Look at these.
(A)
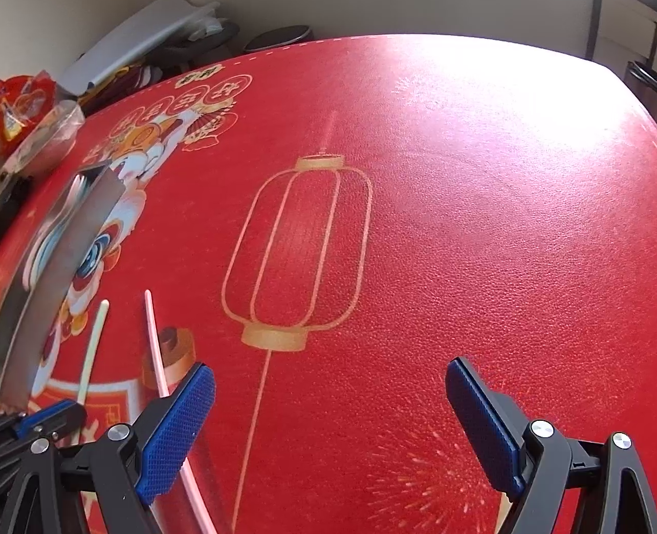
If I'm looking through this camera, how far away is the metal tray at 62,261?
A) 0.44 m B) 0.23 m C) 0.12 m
B
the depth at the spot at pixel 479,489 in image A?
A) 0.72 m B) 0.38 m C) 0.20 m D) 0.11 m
D
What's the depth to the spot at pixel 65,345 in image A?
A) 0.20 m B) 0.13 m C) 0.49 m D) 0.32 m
A
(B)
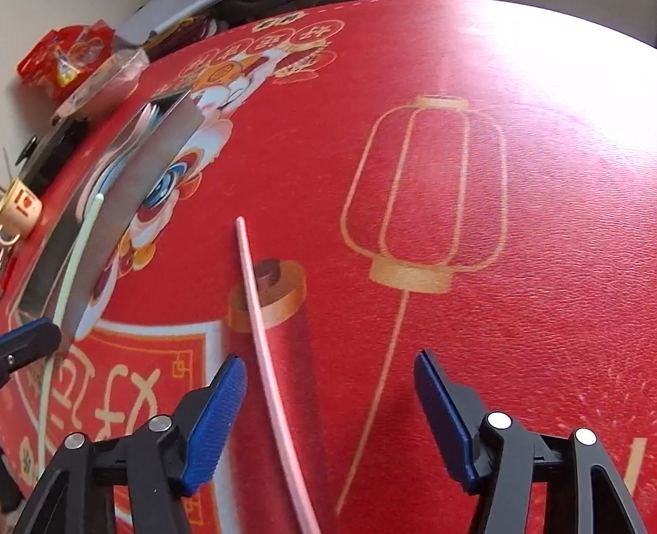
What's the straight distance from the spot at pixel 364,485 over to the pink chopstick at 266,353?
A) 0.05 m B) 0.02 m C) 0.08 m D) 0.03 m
C
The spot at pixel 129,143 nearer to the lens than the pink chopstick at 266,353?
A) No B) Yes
A
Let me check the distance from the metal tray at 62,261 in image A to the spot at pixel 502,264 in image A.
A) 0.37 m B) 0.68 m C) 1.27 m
A
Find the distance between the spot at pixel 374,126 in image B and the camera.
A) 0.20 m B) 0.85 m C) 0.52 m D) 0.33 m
A
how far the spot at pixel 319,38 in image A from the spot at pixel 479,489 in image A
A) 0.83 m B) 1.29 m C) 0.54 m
B
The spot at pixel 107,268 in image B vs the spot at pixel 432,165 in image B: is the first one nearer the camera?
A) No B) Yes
A
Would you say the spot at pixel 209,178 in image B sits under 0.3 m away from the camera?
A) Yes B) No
A
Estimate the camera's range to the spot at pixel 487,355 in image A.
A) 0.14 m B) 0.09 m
A
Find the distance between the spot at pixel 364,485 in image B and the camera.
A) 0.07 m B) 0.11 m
B
